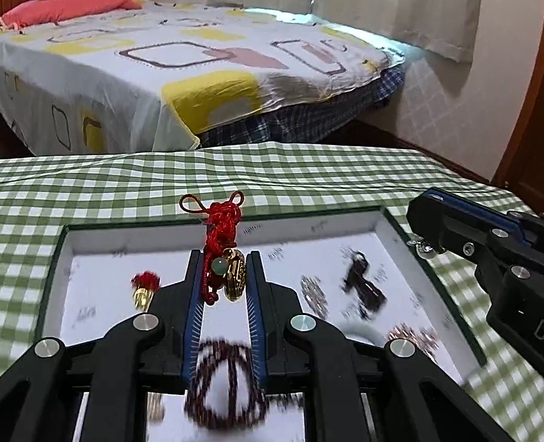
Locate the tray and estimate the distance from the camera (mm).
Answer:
(392, 222), 336 mm

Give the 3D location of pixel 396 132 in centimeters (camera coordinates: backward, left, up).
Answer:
(-168.1, -71.9, 47.3)

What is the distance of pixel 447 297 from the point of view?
26.0 centimetres

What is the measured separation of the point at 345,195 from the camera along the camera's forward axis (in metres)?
0.40

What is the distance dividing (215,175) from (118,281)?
215mm

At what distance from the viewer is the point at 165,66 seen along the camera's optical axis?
0.55m

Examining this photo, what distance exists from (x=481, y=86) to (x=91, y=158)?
1.71 m

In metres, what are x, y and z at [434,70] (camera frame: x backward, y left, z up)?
(-1.382, -0.872, 0.735)

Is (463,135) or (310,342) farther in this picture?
(463,135)

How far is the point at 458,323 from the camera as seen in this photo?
0.802ft

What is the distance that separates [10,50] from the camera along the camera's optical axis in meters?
0.78

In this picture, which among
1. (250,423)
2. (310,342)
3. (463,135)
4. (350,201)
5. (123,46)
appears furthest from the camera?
(463,135)

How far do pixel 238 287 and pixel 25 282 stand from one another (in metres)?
0.24

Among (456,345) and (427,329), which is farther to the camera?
(427,329)

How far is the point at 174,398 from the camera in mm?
194

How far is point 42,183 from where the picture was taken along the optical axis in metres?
0.33

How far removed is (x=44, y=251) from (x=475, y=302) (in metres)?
0.46

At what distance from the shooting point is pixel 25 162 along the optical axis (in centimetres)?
39.7
